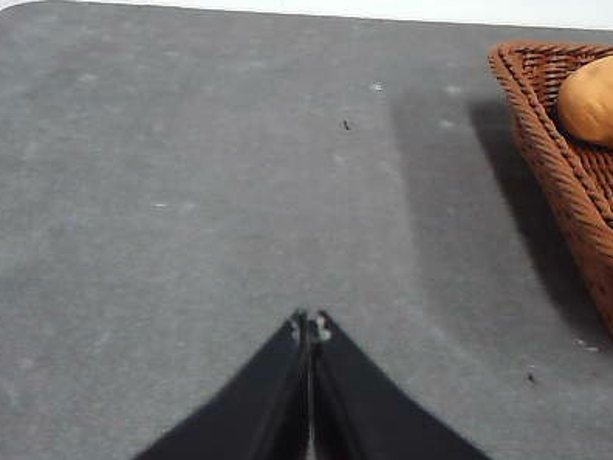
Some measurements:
<question>Find the distance between the surface at <248, 137> and the camera. Give it in centimeters. Answer in JSON.</question>
<answer>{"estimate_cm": 48.1}</answer>
<question>What's the distance to the surface at <527, 116> from the camera position? Give it in centimeters. Answer in JSON.</question>
<answer>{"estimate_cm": 38.7}</answer>
<question>Range to the surface at <522, 118>? Give it in centimeters. Answer in JSON.</question>
<answer>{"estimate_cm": 39.0}</answer>
<question>How far does the camera sit from the surface at <339, 384>? Give it in centimeters. Answer in JSON.</question>
<answer>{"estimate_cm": 10.0}</answer>
